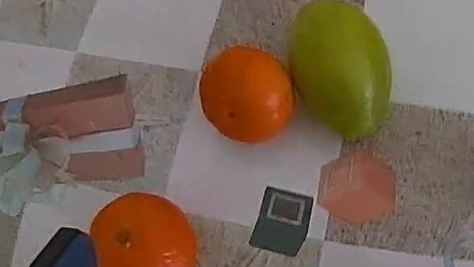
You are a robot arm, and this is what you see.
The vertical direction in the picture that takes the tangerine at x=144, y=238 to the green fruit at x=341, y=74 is up.
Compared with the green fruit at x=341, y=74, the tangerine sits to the left in the photo.
